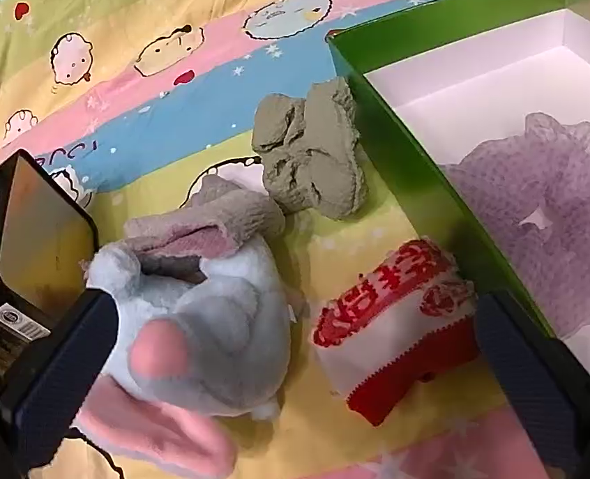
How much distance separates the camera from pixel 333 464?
0.554ft

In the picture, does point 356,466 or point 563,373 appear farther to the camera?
point 356,466

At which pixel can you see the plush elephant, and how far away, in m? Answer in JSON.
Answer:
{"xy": [200, 329], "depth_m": 0.154}

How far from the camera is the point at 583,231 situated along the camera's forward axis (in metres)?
0.155

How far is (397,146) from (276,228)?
0.076 meters

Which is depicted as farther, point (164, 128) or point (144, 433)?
point (164, 128)

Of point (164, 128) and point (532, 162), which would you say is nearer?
point (532, 162)

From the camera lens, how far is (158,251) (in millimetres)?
186

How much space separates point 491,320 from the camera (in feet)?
0.321

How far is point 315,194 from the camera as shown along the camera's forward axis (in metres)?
0.219

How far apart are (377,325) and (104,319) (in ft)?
0.327

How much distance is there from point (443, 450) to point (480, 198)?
0.111 meters

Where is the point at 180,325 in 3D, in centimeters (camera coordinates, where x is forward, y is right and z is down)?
(15.0, -4.1, 3.2)

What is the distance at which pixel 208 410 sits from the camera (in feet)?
0.509

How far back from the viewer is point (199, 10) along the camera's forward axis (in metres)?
0.470

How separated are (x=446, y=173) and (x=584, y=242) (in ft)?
0.244

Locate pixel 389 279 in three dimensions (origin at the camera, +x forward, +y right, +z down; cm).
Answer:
(16.3, 3.6, 1.6)

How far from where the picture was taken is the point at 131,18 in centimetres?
47.2
